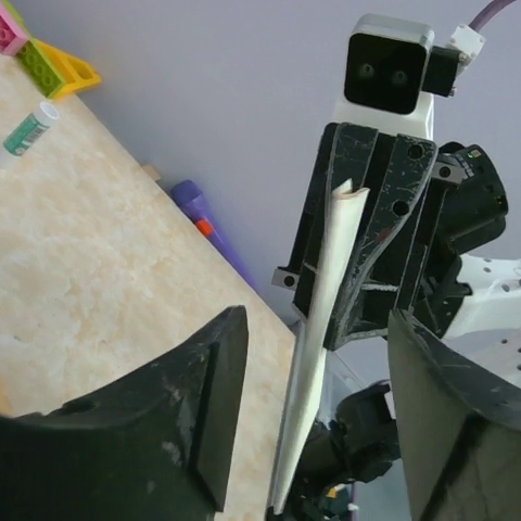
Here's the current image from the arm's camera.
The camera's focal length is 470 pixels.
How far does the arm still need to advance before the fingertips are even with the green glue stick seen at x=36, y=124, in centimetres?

30.6 cm.

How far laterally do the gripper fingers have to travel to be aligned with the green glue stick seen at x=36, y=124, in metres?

Left by 0.267 m.

